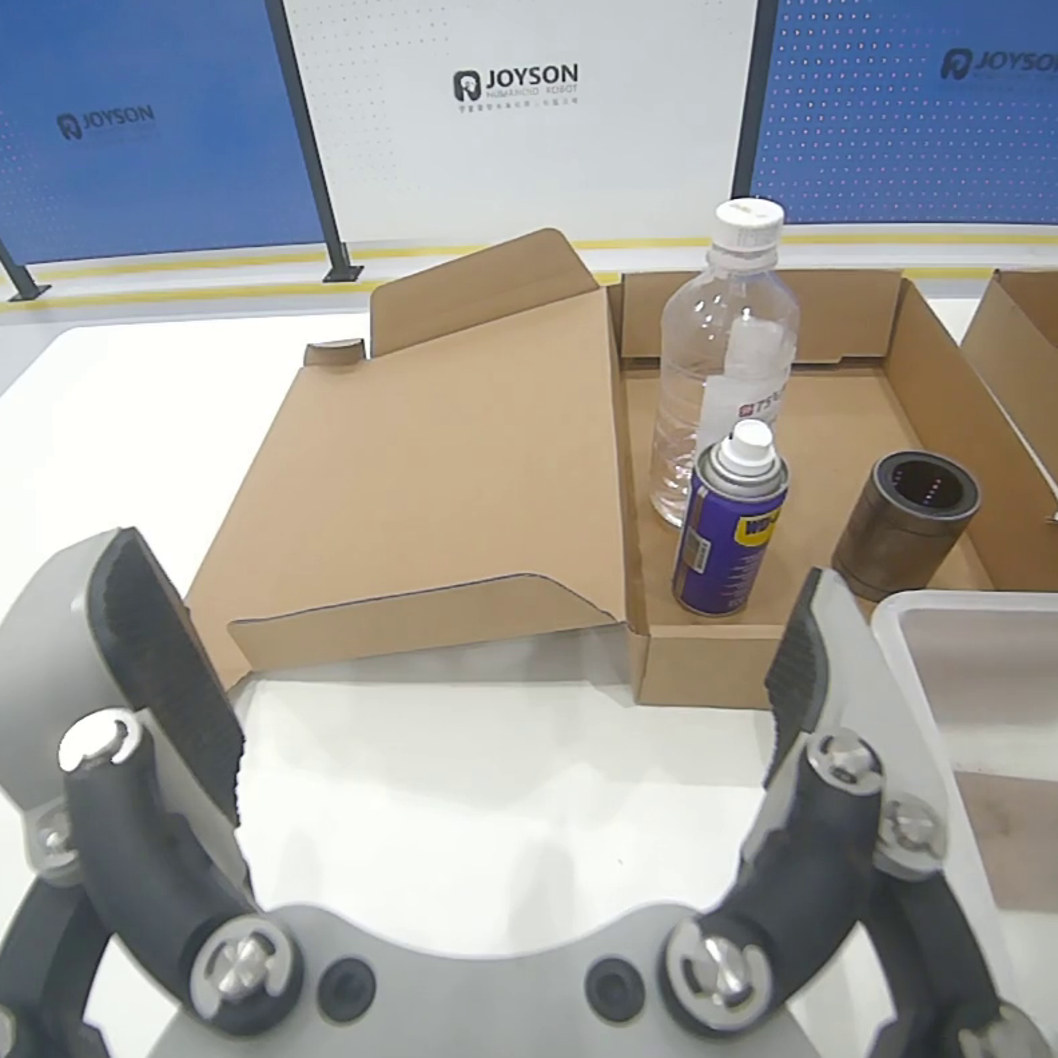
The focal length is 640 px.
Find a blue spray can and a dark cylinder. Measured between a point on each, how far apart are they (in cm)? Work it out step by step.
Blue spray can: at (739, 482), depth ≈ 28.8 cm
Dark cylinder: at (917, 502), depth ≈ 33.2 cm
Difference across the image ≈ 11.3 cm
Depth difference = 33.2 - 28.8 = 4.4 cm
Distance = √(difference across the image² + depth difference²) = √(11.3² + 4.4²) = 12.1 cm
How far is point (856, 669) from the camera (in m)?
0.10
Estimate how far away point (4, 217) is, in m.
2.63
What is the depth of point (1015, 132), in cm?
190.9
